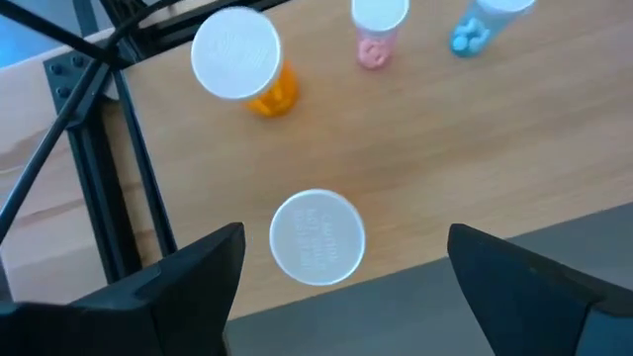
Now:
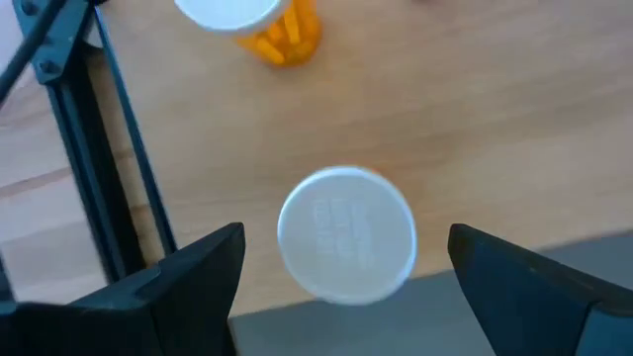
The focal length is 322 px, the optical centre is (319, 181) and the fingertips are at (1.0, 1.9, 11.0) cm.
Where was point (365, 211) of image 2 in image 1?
[330, 220]
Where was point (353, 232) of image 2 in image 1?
[323, 233]
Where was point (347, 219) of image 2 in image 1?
[318, 225]
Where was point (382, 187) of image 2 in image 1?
[342, 203]
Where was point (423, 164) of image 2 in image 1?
[381, 187]
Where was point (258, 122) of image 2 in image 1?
[250, 158]
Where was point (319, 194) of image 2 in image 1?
[299, 206]
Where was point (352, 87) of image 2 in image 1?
[323, 131]
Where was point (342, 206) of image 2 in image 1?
[315, 216]
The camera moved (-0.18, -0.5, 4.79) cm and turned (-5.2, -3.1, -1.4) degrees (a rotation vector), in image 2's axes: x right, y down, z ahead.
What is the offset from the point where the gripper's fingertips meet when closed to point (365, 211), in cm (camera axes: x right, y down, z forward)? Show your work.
Match in image 1: (330, 220)
Lens distortion: small
With the camera's turn undone = (330, 220) rotated by (5.2, 3.1, 1.4) degrees = (347, 191)
Disparity in y = 191 - 211 = -20 px
Pixels from centre = 191 - 181 = 10 px
Depth = (focal length × move down - pixels from centre × move ahead) / disparity = (322 × (-0.5) - 10 × 4.79) / (-20) = (-161 - 47.9) / (-20) = -208.9 / (-20) = 10.4 cm
Right of the camera = (x - centre x) × depth / focal length = (365 - 319) × 10.4 / 322 = 1.5 cm
Down from the camera = (y - centre y) × depth / focal length = (211 - 181) × 10.4 / 322 = 1.0 cm
Offset = (right, down, depth) - fingertips = (1.5, 1.0, 10.4) - (1.0, 1.9, 11.0) = (0.5, -0.9, -0.6) cm
Would the fingertips close on that exact spot? maybe
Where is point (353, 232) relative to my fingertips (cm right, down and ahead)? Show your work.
Match in image 1: (323, 233)
Lens distortion: small
With the camera's turn undone = (323, 233) rotated by (5.2, 3.1, 1.4) degrees = (339, 204)
Disparity in y = 204 - 232 = -28 px
Pixels from centre = 204 - 181 = 23 px
Depth = (focal length × move down - pixels from centre × move ahead) / disparity = (322 × (-0.5) - 23 × 4.79) / (-28) = (-161 - 110.17) / (-28) = -271.17 / (-28) = 9.7 cm
Right of the camera = (x - centre x) × depth / focal length = (353 - 319) × 9.7 / 322 = 1.0 cm
Down from the camera = (y - centre y) × depth / focal length = (232 - 181) × 9.7 / 322 = 1.5 cm
Offset = (right, down, depth) - fingertips = (1.0, 1.5, 9.7) - (1.0, 1.9, 11.0) = (0.0, -0.4, -1.3) cm
Would the fingertips close on that exact spot? yes
